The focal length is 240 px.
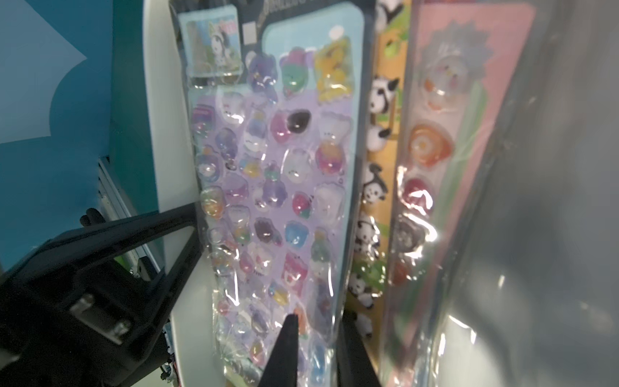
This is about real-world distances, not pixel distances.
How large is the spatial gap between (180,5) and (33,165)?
0.472m

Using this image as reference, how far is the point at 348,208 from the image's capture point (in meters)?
0.083

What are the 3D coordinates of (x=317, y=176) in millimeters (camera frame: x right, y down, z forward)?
(3, -6, 88)

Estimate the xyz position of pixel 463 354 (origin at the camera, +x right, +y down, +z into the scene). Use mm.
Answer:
(66, 64, 104)

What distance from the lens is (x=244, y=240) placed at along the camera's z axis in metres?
0.118

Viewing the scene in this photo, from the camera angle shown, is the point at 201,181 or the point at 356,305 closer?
the point at 356,305

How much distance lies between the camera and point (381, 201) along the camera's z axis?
79 mm

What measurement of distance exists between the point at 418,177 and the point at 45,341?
168mm

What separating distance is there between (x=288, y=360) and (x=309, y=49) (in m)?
0.089

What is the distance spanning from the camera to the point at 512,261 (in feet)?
0.295

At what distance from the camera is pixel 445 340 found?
0.354 feet

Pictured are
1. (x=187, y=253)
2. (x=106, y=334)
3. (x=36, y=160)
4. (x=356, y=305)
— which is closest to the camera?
(x=356, y=305)

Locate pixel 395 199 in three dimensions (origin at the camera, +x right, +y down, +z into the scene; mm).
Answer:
(28, 2, 79)

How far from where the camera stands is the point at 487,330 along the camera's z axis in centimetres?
9.8

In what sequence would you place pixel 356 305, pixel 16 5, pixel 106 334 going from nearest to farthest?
pixel 356 305, pixel 106 334, pixel 16 5

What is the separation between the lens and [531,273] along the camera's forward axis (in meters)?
0.087

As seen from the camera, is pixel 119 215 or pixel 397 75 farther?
pixel 119 215

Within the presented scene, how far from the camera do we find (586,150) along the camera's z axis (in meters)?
0.072

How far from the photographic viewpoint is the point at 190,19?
102mm

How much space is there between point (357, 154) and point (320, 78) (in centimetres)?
2.5

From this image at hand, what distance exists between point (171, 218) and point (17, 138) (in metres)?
0.420

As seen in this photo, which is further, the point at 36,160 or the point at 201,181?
the point at 36,160

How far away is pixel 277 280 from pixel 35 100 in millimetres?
463
